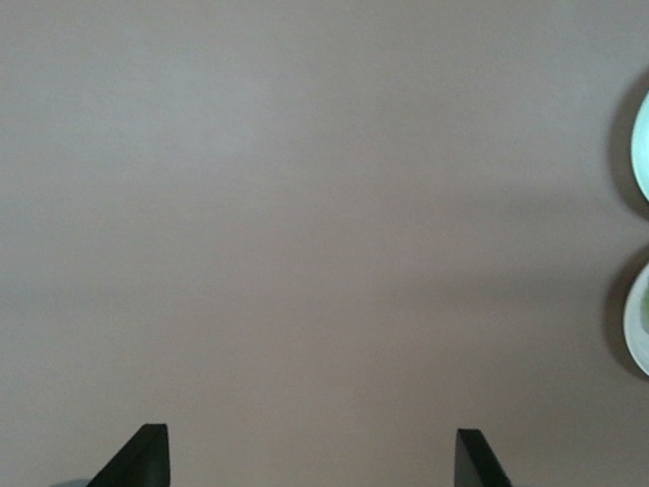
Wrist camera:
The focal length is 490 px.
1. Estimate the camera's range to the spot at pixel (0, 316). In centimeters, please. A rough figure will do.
Around 62 cm.
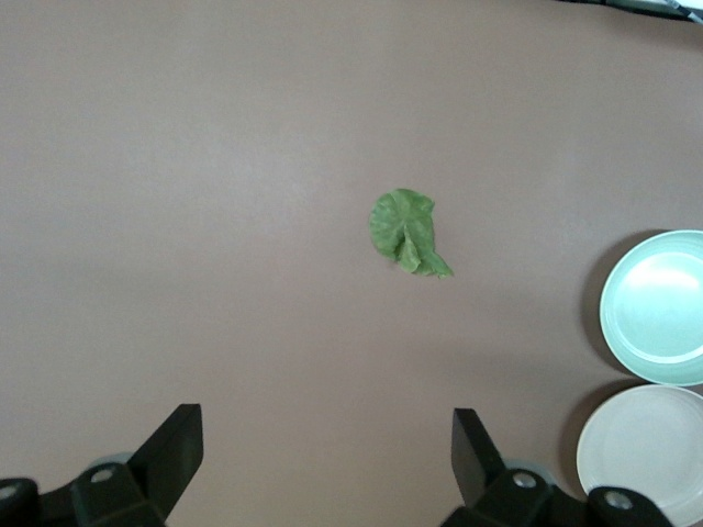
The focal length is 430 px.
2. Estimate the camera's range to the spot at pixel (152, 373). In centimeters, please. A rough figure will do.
Around 61 cm.
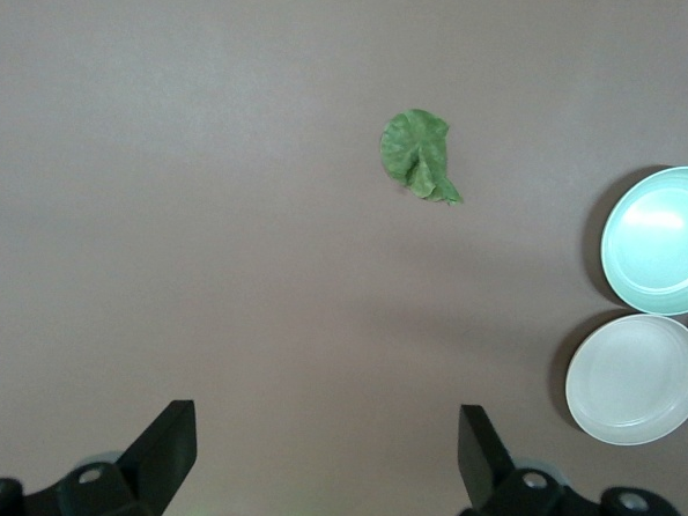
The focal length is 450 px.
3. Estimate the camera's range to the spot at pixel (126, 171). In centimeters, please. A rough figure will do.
Around 58 cm.
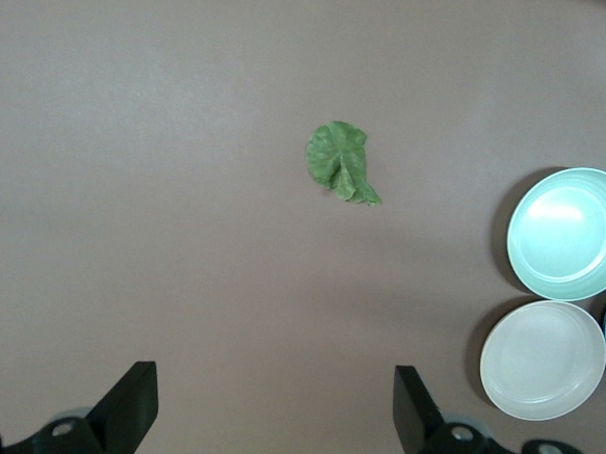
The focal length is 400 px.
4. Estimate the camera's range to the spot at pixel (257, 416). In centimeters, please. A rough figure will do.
Around 63 cm.
